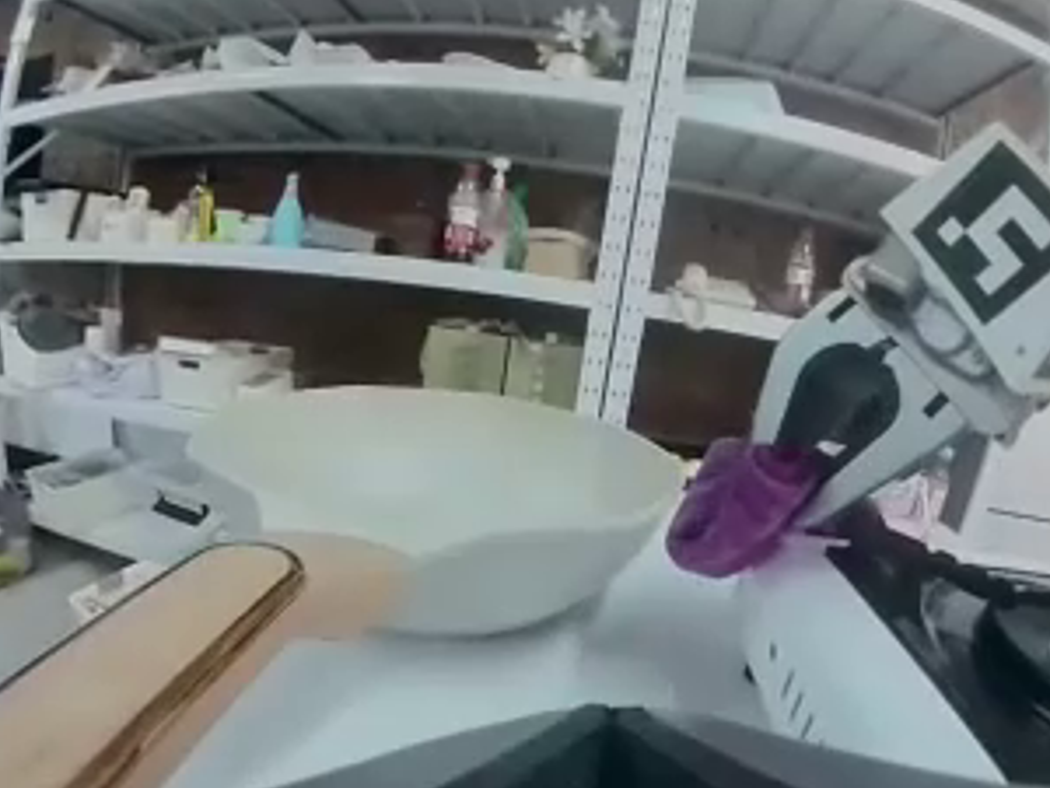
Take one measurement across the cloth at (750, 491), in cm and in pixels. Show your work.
True size: about 6.8 cm
Opposite edges: (708, 577), (774, 445)
Size in the image = sqrt((774 - 708)^2 + (577 - 445)^2) = 148 px
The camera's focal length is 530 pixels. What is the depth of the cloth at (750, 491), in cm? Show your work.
Depth = focal length * true size / size in the image = 530 * 6.8 / 148 = 24.4 cm
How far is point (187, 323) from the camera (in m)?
1.706
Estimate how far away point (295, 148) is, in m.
1.538
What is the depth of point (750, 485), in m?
0.228
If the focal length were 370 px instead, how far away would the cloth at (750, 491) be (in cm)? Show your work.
Depth = focal length * true size / size in the image = 370 * 6.8 / 148 = 17.0 cm
